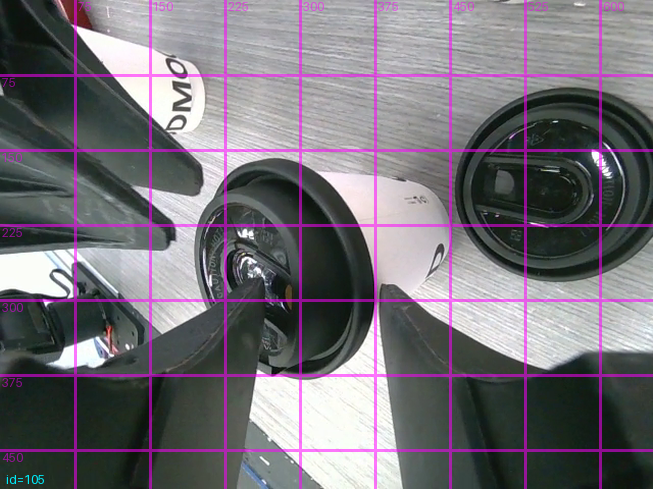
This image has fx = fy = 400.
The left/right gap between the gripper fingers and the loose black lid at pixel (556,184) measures 0.102 metres right.
